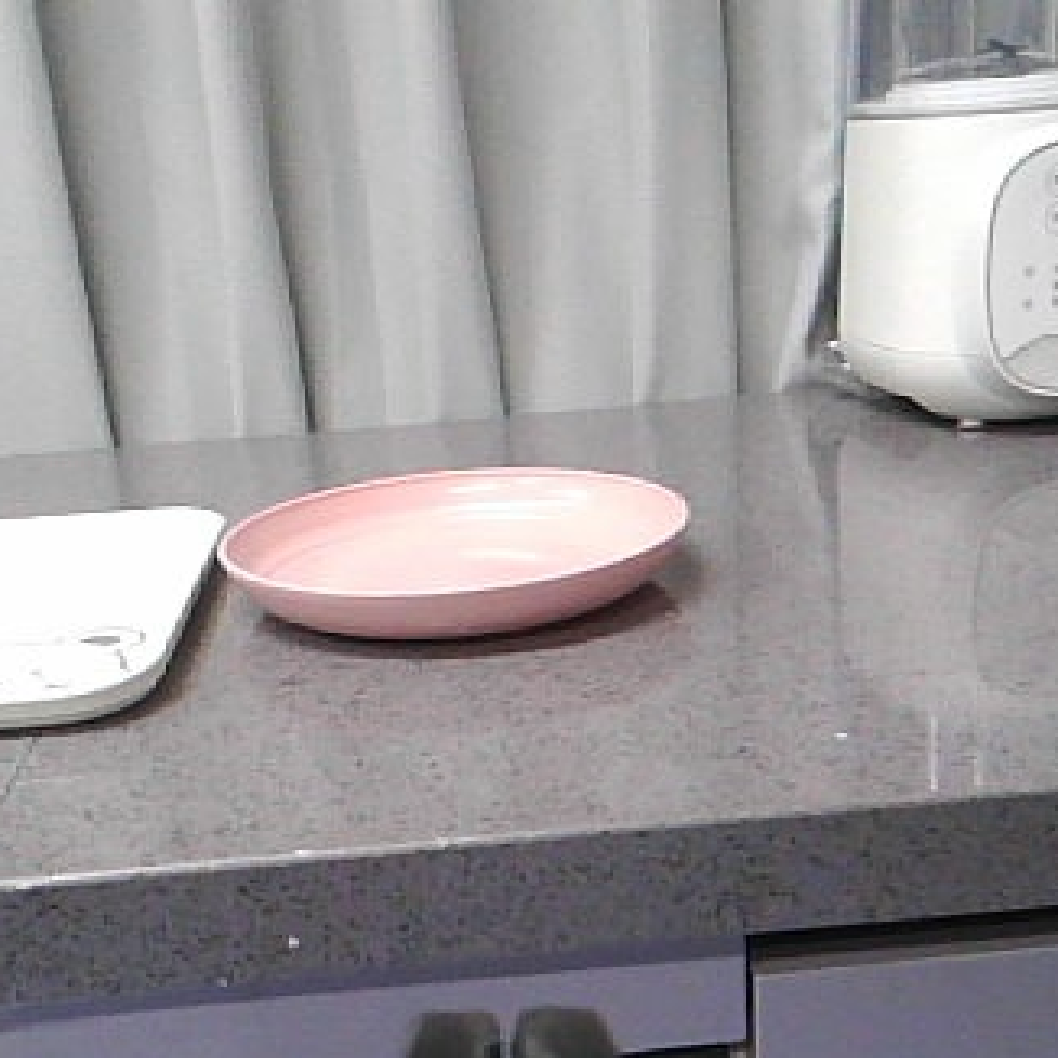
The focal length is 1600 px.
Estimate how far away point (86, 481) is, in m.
0.957
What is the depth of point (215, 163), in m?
0.991
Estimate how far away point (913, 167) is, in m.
0.873
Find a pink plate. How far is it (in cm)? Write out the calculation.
Location: (439, 553)
Edge pixels: (226, 566), (676, 542)
Apparent span = √((676 - 226)² + (566 - 542)²) = 451 px
Actual span ≈ 19.0 cm
Depth = focal length × actual span / apparent span = 1600 × 19.0 / 451 = 67.4 cm
